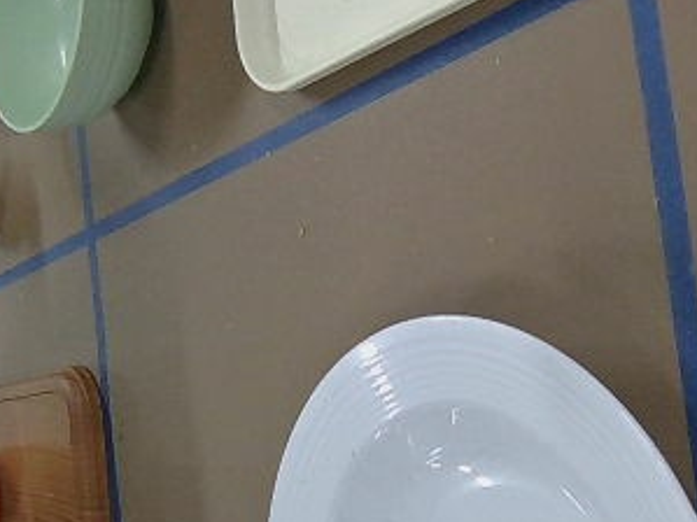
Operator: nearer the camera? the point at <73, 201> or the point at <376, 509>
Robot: the point at <376, 509>
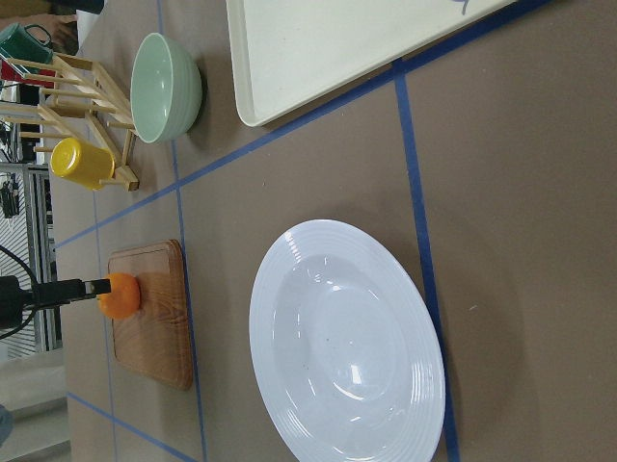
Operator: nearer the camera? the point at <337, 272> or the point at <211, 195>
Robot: the point at <337, 272>
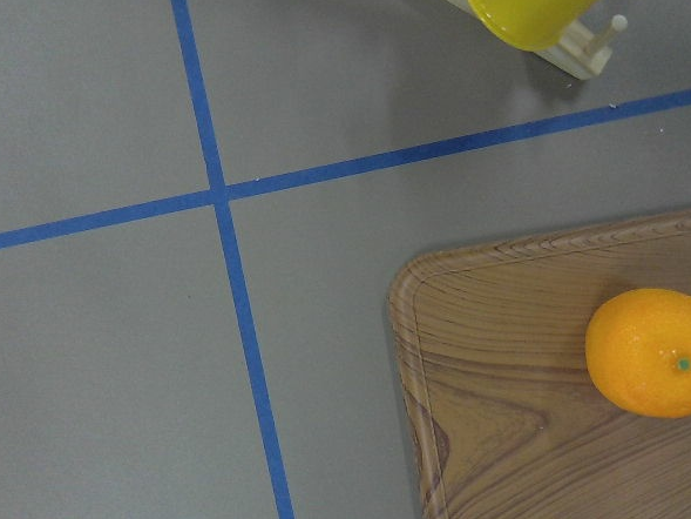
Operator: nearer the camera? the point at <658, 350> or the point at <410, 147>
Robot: the point at <658, 350>
